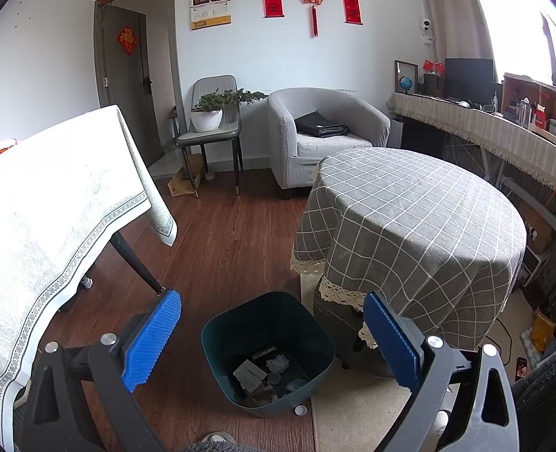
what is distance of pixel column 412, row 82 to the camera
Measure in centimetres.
143.6 cm
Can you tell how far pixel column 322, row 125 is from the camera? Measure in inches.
54.1 in
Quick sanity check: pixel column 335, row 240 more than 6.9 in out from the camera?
Yes
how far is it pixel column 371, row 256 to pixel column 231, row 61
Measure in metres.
1.761 m
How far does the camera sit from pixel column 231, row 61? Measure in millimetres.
1400 mm
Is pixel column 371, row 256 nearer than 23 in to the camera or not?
Yes
